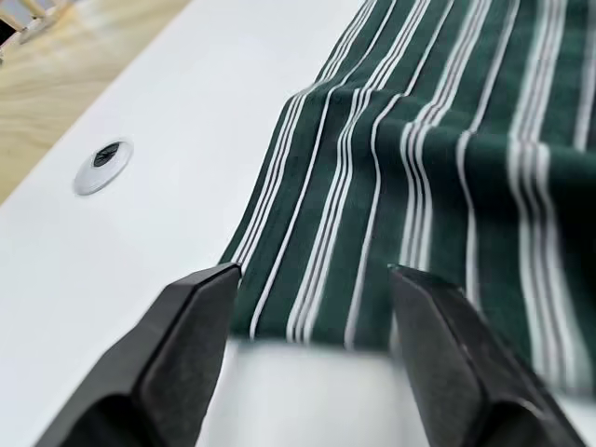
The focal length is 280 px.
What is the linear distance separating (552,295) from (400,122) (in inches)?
3.66

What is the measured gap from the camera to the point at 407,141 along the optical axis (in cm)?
12.7

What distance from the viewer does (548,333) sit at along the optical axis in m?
0.091

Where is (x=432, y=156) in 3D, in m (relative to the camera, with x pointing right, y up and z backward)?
(0.055, 0.037, -0.120)

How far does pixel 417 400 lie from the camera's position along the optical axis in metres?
0.073

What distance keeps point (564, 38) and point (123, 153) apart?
0.305 meters

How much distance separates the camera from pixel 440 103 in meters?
0.146

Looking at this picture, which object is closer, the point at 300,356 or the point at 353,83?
the point at 300,356

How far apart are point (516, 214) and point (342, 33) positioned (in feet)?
0.649

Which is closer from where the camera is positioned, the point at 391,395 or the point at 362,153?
the point at 391,395

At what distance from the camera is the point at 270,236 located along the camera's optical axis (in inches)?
5.66

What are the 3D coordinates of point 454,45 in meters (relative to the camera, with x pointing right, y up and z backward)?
(0.090, 0.119, -0.168)

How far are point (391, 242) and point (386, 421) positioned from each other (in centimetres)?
6.6

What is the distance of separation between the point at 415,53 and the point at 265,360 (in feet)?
0.648

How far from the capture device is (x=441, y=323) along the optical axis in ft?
0.204

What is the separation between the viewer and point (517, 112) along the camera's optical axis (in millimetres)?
130

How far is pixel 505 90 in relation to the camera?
0.454 ft

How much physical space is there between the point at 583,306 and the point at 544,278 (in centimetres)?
1.3

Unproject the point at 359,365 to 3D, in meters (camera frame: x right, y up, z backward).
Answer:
(0.021, -0.045, -0.103)

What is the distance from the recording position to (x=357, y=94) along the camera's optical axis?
0.161m

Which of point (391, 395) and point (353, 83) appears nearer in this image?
point (391, 395)
